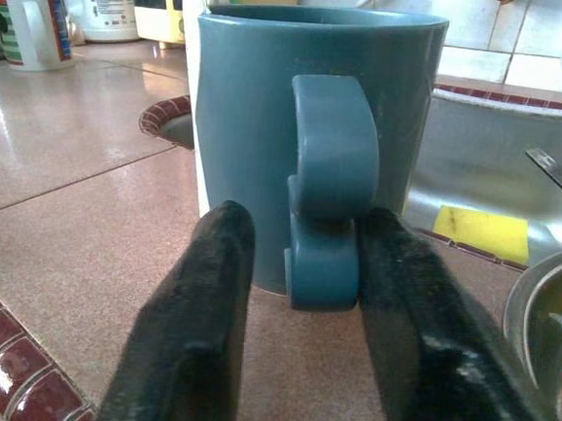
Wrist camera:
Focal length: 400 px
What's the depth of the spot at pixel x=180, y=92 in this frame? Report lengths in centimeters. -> Maybe 40.5 cm.
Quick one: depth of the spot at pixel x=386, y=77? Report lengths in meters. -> It's about 0.104 m away.
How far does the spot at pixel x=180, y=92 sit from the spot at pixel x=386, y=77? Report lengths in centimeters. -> 34.1 cm or so.
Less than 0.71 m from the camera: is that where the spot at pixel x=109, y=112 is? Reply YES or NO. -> YES
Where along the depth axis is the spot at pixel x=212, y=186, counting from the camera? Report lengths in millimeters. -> I'd estimate 135 mm.
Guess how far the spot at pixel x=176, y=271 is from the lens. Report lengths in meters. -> Somewhere near 0.072 m.
